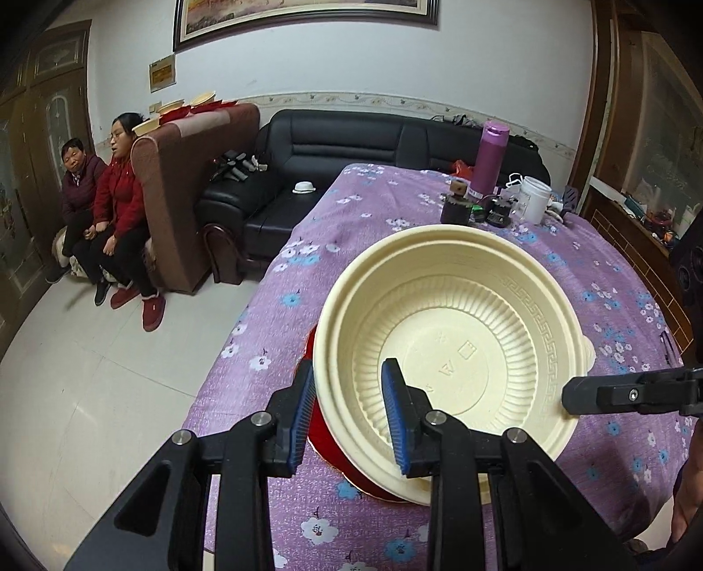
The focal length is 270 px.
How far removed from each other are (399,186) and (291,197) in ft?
3.014

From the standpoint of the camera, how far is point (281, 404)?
3.38 inches

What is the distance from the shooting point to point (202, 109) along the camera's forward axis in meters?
1.016

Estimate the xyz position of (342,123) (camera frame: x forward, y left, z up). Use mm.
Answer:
(1352, 49, 1009)

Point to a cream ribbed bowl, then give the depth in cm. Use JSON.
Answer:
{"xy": [448, 352], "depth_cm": 15.7}

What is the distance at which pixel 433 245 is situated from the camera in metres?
0.157

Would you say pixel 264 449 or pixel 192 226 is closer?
pixel 264 449

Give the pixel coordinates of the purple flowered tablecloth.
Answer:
(396, 228)

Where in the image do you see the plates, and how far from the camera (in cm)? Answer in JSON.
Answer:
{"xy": [324, 443], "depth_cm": 16.0}

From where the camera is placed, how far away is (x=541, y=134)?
4.277 ft

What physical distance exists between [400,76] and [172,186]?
1.481m

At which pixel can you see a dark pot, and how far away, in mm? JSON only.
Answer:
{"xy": [457, 208], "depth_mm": 468}

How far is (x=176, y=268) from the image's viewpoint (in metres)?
1.232

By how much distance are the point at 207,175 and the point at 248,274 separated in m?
0.613

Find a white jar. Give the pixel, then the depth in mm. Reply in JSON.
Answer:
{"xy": [534, 200], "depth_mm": 528}

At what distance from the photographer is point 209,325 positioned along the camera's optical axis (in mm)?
1233

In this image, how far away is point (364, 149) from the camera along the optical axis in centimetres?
140.8

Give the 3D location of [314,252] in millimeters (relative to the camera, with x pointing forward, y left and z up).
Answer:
(375, 50, 61)

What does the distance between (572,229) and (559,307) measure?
74.9cm

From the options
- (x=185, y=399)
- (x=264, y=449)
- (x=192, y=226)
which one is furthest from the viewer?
(x=192, y=226)

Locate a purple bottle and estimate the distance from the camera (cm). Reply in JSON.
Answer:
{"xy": [491, 154], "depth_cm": 49.8}

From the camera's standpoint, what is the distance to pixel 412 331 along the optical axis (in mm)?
163
